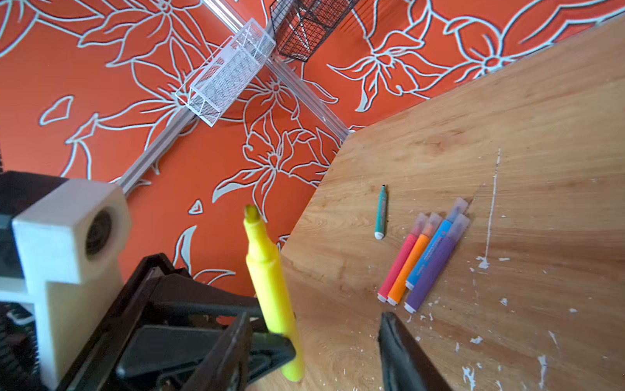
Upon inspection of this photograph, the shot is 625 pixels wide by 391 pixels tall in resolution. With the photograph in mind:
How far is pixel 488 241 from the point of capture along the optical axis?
30.5 centimetres

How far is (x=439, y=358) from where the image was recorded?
28.0 cm

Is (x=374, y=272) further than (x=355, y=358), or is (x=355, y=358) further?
(x=374, y=272)

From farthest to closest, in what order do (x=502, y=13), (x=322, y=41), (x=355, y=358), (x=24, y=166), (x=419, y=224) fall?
1. (x=24, y=166)
2. (x=322, y=41)
3. (x=502, y=13)
4. (x=419, y=224)
5. (x=355, y=358)

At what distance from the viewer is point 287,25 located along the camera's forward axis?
0.676 metres

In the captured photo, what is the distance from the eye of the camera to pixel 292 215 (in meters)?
0.851

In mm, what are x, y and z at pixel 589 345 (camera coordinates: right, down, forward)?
(209, 105, 202)

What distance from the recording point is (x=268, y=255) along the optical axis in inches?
4.57

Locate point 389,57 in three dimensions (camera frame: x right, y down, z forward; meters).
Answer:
(0.187, -0.315, 0.610)

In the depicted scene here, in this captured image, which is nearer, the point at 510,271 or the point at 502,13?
the point at 510,271

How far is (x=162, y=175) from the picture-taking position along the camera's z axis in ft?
2.262

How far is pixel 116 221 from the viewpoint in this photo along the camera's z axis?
0.401ft

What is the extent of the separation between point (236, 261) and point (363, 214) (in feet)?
1.367

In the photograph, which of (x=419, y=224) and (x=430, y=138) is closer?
(x=419, y=224)

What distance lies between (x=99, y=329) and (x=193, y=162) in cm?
63.9

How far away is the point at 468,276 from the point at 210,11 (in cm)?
90.3

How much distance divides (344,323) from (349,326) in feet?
0.037

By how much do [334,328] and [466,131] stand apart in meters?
0.378

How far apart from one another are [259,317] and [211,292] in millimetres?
34

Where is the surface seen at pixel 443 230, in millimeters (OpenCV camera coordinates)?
(175, 42, 349)

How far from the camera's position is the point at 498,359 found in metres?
0.240

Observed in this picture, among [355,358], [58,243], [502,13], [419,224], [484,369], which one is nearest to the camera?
[58,243]

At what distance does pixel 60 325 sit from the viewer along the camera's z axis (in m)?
0.116
